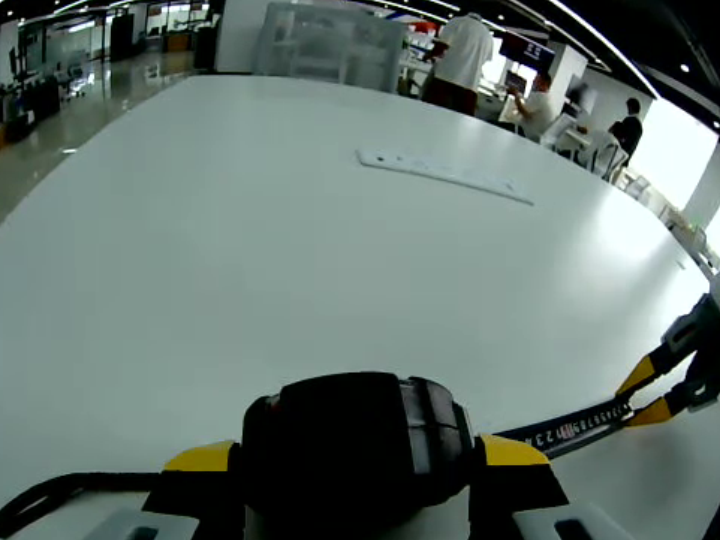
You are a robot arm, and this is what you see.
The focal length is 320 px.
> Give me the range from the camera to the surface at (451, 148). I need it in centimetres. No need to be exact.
Its depth is about 54 centimetres.
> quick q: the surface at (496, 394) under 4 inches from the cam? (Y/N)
N
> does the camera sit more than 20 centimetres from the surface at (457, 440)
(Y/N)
N
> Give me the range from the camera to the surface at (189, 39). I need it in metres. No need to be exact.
It's about 3.93 metres away.
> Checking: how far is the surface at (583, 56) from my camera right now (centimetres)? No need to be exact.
I'd say 374 centimetres.
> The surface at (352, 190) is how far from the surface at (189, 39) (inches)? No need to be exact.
Somewhere around 245 inches.
